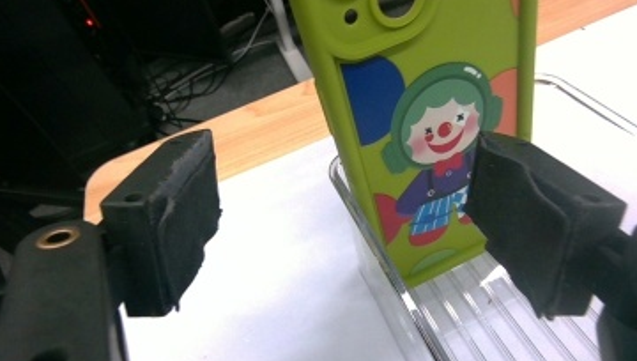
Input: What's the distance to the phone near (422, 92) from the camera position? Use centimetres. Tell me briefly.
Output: The phone near (422, 92) sits 12.9 cm from the camera.
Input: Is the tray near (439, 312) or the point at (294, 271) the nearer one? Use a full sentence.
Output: Of the tray near (439, 312) and the point at (294, 271), the lower depth value goes to the tray near (439, 312).
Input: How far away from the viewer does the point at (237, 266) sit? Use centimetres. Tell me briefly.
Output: The depth of the point at (237, 266) is 21.1 cm.
